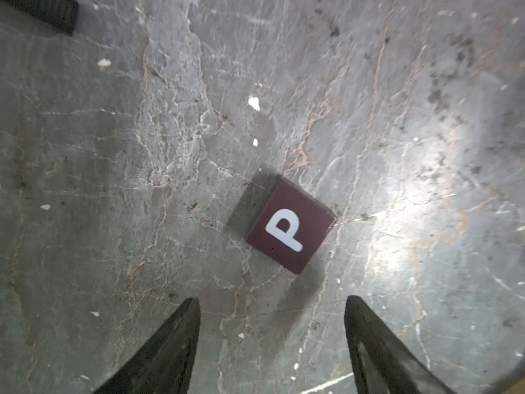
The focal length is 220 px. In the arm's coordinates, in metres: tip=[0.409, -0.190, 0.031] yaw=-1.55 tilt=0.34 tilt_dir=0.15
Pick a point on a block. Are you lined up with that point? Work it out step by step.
Block: pixel (295, 222)
Going straight down, the gripper lands at: (273, 287)
Gap right in the picture: about 0.010 m
Gap up in the picture: about 0.037 m
Picture right, in the arm's axes = (cos(yaw), sin(yaw)) = (cos(-1.55), sin(-1.55)) = (0.021, -1.000)
Picture up, in the arm's axes = (-sin(yaw), cos(yaw)) = (1.000, 0.021)
Move = gap right * picture right + gap up * picture up = 0.010 * (0.021, -1.000) + 0.037 * (1.000, 0.021) = (0.037, -0.009) m
Goal = tip + move = (0.409, -0.190) + (0.037, -0.009) = (0.446, -0.199) m
Distance to move = sqrt(0.037^2 + (-0.009)^2) = 0.038 m
Lined up (within 0.02 m)? 0.038 >= 0.02, so no
